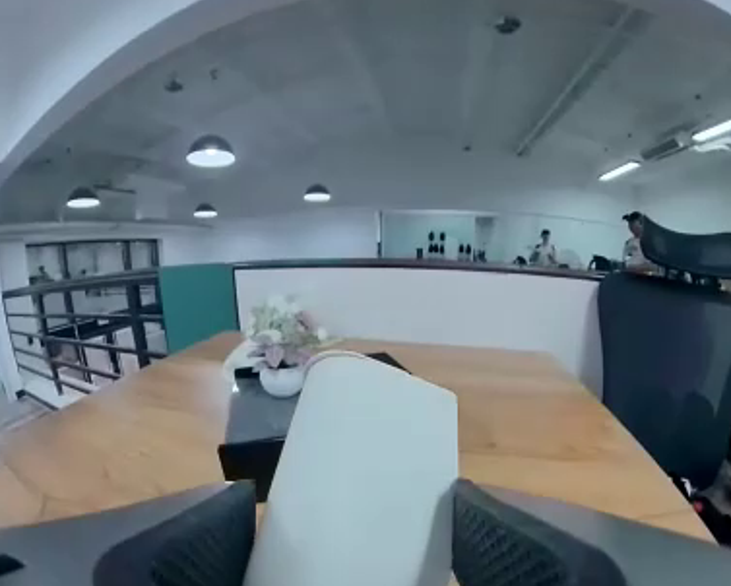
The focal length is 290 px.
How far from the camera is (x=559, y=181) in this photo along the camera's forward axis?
189.46 inches

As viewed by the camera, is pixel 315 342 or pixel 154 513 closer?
pixel 154 513

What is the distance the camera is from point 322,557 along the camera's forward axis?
0.062m

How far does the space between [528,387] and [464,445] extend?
0.260 meters

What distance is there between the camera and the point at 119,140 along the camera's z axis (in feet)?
12.215

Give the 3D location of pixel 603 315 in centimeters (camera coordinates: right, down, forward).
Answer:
(61.4, 3.7, 64.4)

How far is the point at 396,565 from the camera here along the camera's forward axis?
0.212 ft

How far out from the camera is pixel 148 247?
6.017m

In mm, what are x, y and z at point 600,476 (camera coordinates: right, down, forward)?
(297, 214, 265)

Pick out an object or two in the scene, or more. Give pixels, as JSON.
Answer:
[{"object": "white glasses case", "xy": [338, 563]}]

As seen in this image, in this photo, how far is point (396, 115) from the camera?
444.5 cm

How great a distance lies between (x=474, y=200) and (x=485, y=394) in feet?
17.648

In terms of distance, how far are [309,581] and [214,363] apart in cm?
66.9

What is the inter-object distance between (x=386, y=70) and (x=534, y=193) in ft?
10.925

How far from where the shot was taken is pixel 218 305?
0.948m

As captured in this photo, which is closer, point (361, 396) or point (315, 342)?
point (361, 396)

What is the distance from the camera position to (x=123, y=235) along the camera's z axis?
5.130 meters

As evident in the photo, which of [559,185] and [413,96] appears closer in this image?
[413,96]
